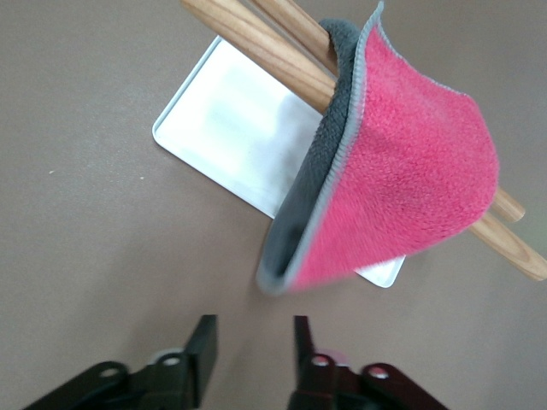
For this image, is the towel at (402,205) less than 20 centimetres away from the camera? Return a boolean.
true
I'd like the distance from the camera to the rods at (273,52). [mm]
131 millimetres
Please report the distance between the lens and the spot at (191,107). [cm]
24.8 centimetres
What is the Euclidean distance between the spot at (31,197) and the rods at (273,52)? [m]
0.187 metres
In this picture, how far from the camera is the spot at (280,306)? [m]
0.267 metres
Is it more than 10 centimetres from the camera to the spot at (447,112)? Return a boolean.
true
